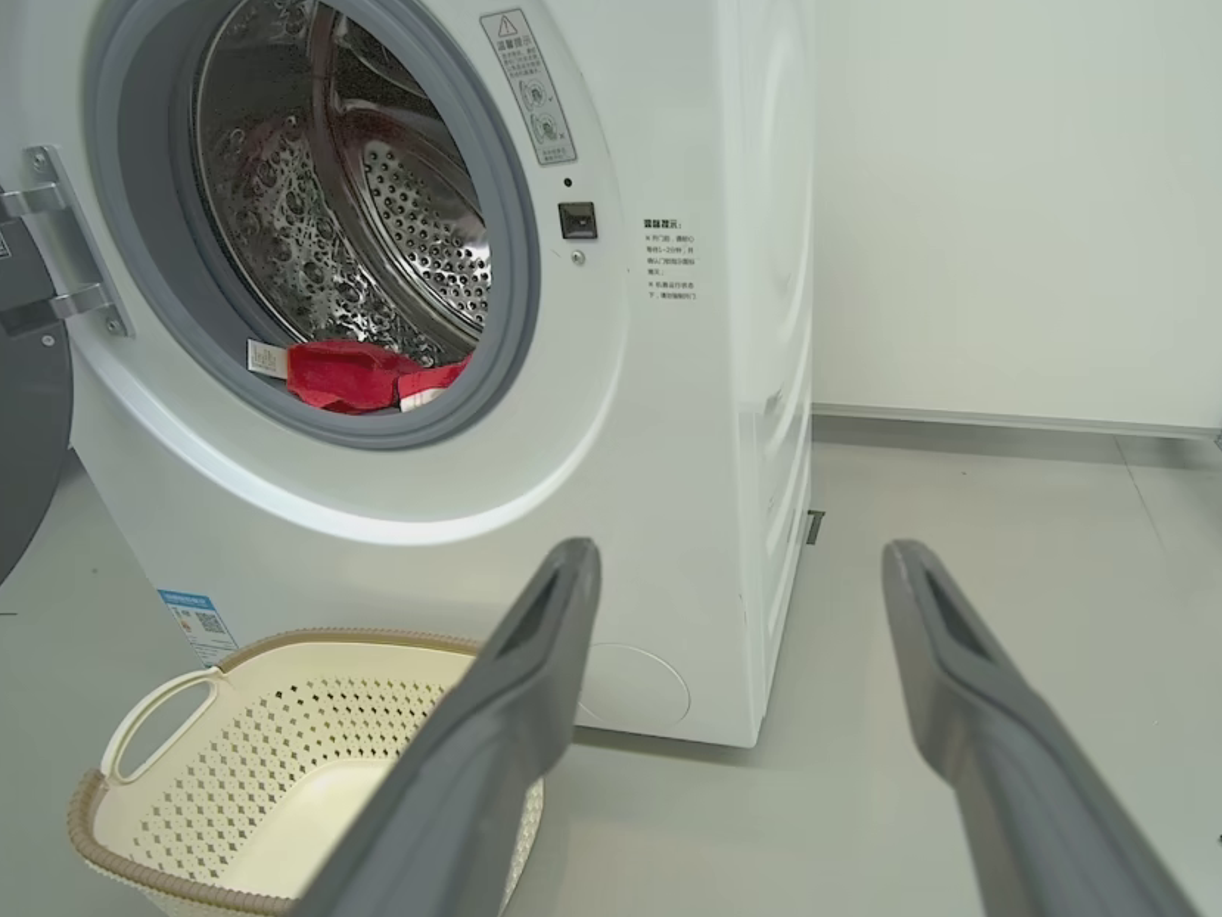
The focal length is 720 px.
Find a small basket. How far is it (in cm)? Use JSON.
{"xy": [211, 829], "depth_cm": 58.5}
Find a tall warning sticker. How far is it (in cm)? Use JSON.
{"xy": [669, 242], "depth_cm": 41.7}
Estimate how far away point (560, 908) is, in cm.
56.4
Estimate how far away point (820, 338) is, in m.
1.06
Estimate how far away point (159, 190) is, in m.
0.52
